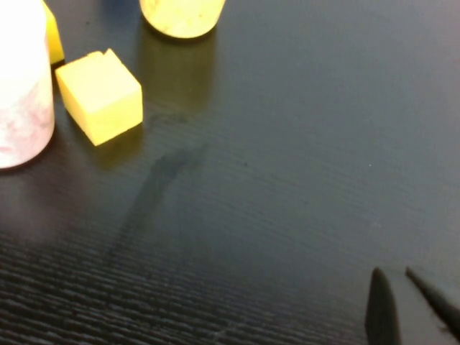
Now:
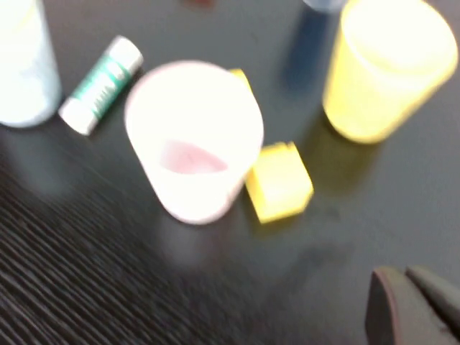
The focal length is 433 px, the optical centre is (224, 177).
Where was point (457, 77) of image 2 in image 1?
out of view
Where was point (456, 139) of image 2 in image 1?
[285, 21]
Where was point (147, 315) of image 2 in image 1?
out of view
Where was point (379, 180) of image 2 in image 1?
[219, 74]
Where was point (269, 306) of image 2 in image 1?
[129, 233]
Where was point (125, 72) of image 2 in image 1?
out of view
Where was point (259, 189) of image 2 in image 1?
[79, 103]
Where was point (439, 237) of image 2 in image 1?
[290, 117]
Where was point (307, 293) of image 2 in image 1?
[169, 207]
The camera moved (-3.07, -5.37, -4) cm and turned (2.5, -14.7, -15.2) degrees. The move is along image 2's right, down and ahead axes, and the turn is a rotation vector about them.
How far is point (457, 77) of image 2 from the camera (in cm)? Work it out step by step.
Same point in image 1: out of view, so can't triangulate
Estimated depth: about 42.3 cm
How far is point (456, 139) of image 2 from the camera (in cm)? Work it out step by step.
Same point in image 1: (285, 21)
Lens distortion: small
Corrected for the turn = (285, 21) rotated by (-2.5, 14.7, 15.2) degrees = (443, 68)
Disparity in y = 68 - 139 = -71 px
Pixels from centre = 68 - 177 = -109 px
Depth = (focal length * move down - pixels from centre * move ahead) / disparity = (433 * (-5.37) - (-109) * (-4)) / (-71) = (-2325.21 - 436) / (-71) = -2761.21 / (-71) = 38.9 cm
